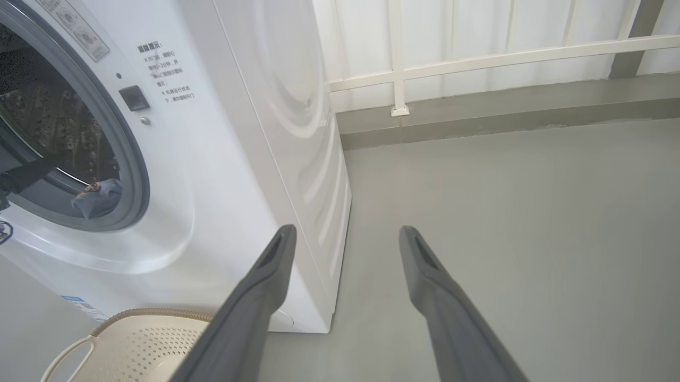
[request] What distance separates the spot at (444, 45) from the camera in cm?
[reply] 95
[request] What distance separates the white railing @ (398, 75) from the camera in cm?
[reply] 101
[request] What distance separates the low grey kerb @ (504, 113) from the camera in cm?
[reply] 93
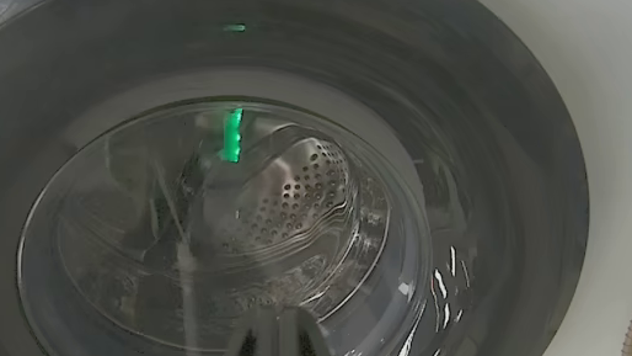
[request] What distance separates the spot at (631, 86) from the camera in cm?
[reply] 43
[request] What distance separates the spot at (604, 120) from the camera in cm?
[reply] 44
[request] What distance separates the spot at (620, 16) from the camera in cm?
[reply] 41
